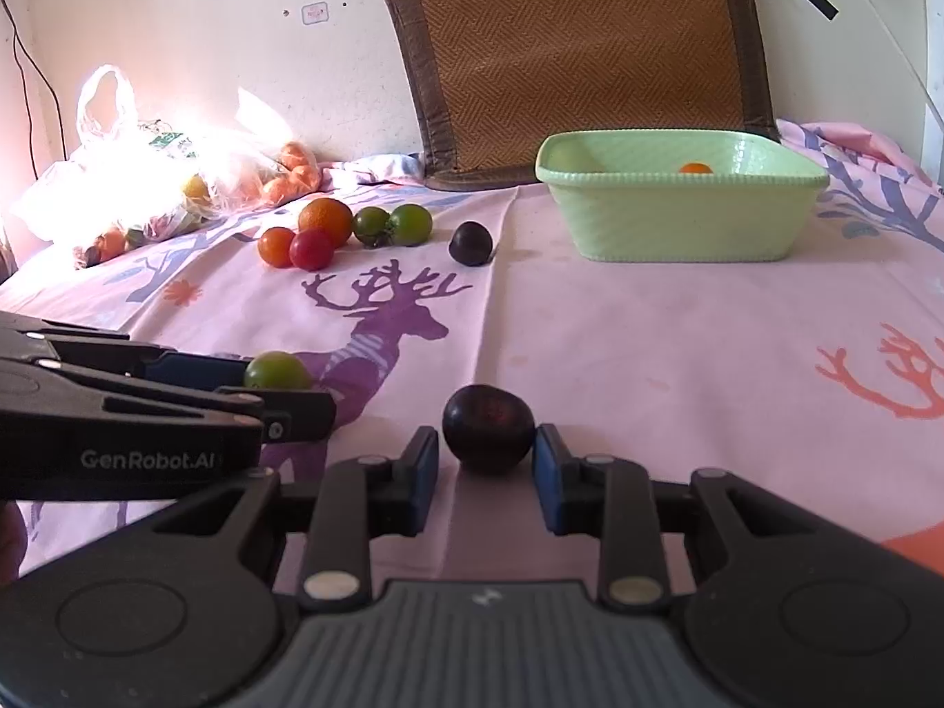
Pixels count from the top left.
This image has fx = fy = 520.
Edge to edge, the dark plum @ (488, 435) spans 0.026 m.
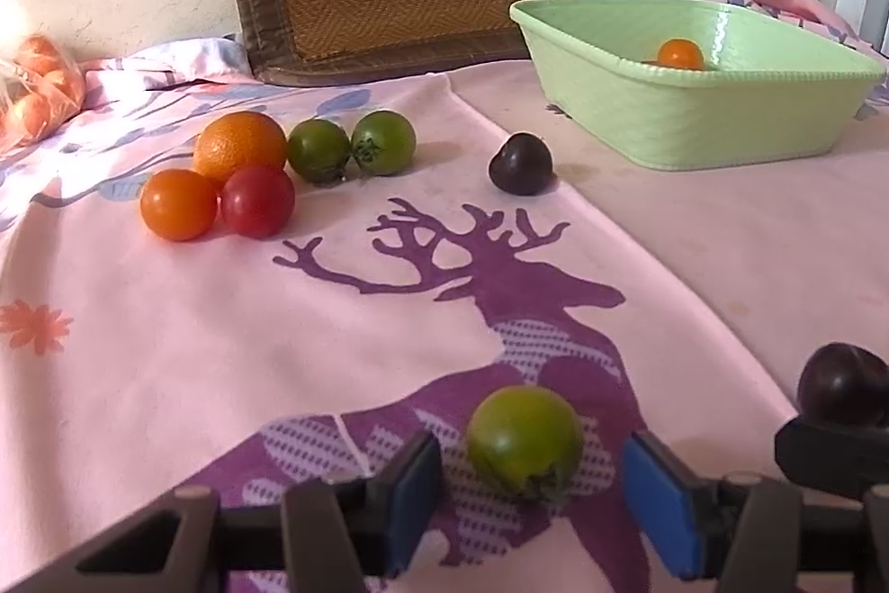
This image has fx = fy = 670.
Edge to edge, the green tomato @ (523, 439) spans 0.027 m.
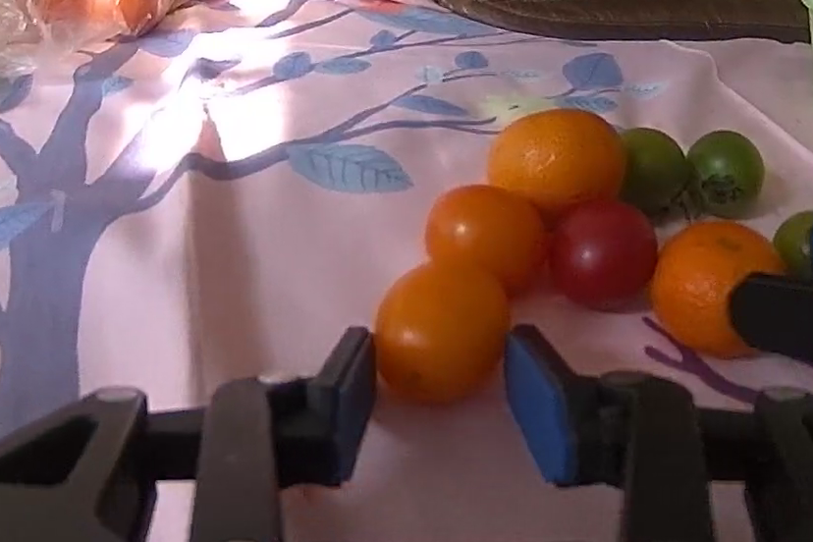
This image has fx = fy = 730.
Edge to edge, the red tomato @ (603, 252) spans 0.029 m.
